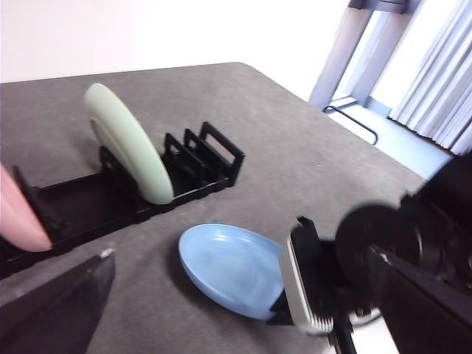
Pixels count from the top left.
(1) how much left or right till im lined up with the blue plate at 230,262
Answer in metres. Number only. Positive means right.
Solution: -0.018
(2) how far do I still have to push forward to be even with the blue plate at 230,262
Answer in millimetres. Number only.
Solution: 319
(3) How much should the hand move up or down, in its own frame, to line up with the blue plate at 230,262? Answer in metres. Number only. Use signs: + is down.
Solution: 0.223
